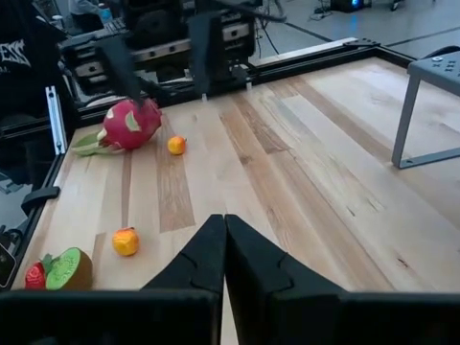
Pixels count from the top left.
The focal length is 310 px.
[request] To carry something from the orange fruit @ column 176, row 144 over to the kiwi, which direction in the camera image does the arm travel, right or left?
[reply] left
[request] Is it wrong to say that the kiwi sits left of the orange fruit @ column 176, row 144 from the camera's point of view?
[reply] no
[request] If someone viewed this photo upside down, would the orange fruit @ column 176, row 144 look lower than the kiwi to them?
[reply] yes
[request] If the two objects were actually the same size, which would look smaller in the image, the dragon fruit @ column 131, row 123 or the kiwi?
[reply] the dragon fruit
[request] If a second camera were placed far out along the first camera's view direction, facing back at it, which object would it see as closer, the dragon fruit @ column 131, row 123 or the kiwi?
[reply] the dragon fruit
